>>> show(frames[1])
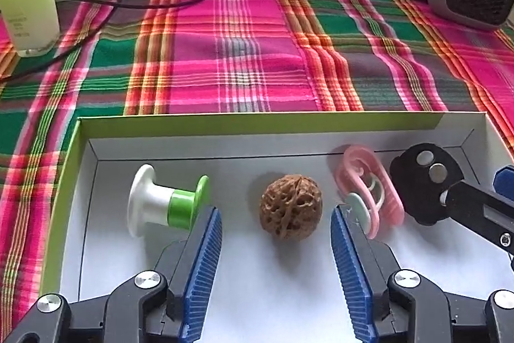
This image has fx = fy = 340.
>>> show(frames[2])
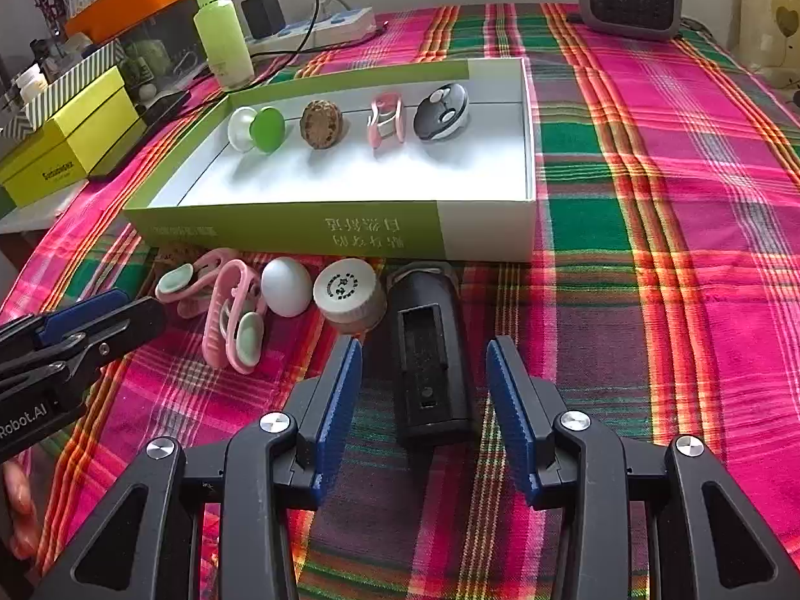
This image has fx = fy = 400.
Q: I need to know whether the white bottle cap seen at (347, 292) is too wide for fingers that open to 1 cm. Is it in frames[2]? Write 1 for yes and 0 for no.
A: 1
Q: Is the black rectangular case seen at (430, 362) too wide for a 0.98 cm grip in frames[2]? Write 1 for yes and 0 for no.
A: 1
